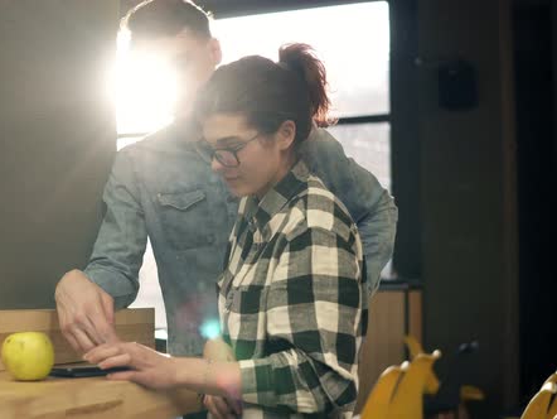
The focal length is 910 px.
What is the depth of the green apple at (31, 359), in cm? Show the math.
Edges: (0, 356), (55, 356)
Physical size parallel to the image plane ≈ 9.6 cm
Size in pixels = 55 − 0 = 55 px
Distance from the camera = focal length × physical size / size in pixels = 910 × 9.6 / 55 = 158.8 cm
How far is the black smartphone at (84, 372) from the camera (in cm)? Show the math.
Edges: (49, 373), (128, 370)
Physical size parallel to the image plane ≈ 14.8 cm
Size in pixels = √((128 − 49)² + (373 − 370)²) = 79 px
Distance from the camera = focal length × physical size / size in pixels = 910 × 14.8 / 79 = 170.5 cm
